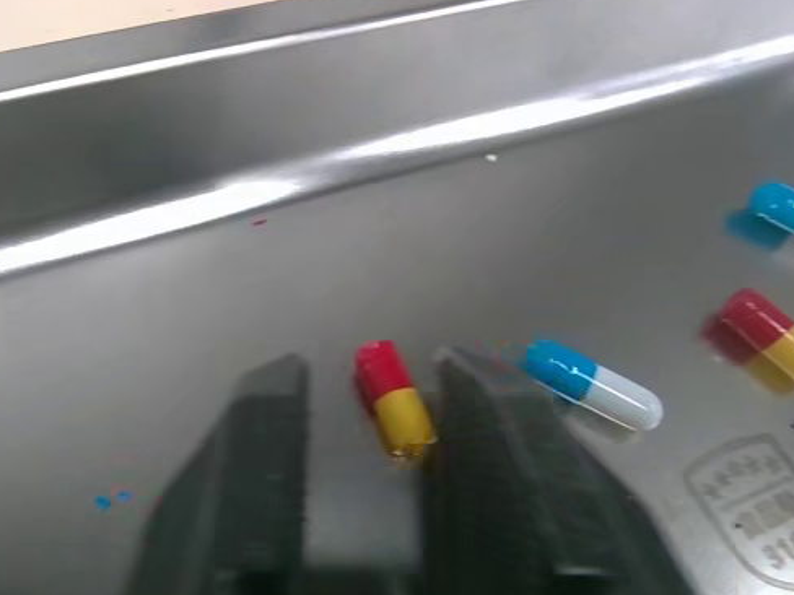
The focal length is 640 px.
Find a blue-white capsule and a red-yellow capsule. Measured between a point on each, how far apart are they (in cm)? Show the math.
Blue-white capsule: at (567, 371), depth ≈ 10.5 cm
Red-yellow capsule: at (392, 399), depth ≈ 10.3 cm
Difference across the image ≈ 2.9 cm
Depth difference = 10.5 − 10.3 = 0.2 cm
Distance = √(difference across the image² + depth difference²) = √(2.9² + 0.2²) = 2.9 cm
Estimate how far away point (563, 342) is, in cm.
11.2
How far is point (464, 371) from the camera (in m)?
0.095
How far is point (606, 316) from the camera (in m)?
0.116
